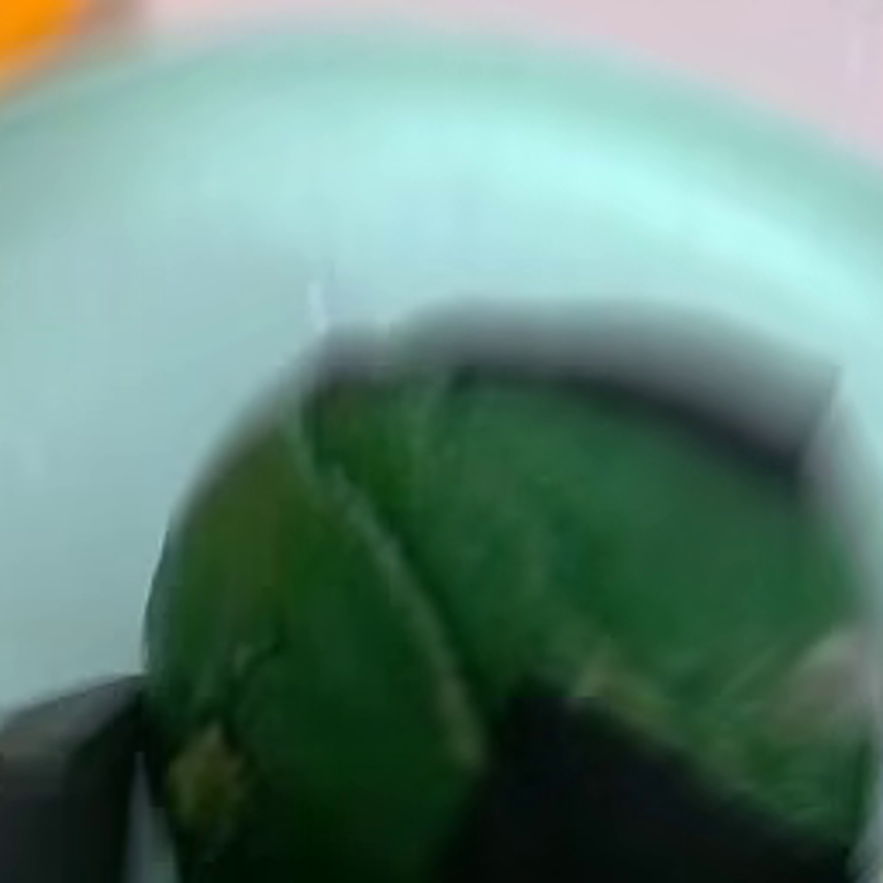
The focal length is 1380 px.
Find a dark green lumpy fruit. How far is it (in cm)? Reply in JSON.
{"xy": [477, 519], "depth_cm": 8.4}
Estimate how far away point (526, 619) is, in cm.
8.1
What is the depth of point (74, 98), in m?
0.187
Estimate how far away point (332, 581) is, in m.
0.085
